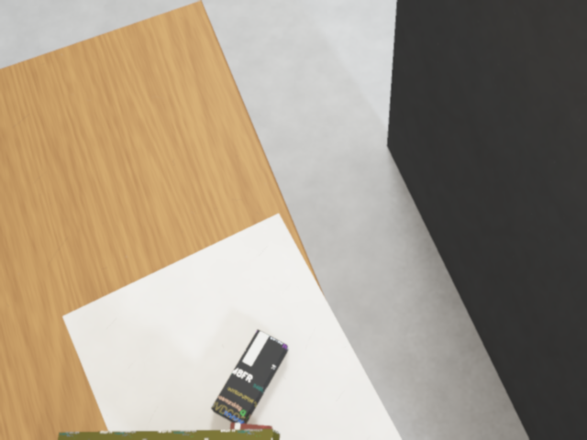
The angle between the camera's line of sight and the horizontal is 65°.
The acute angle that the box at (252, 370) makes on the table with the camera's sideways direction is 61°.
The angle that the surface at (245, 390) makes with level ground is 0°.
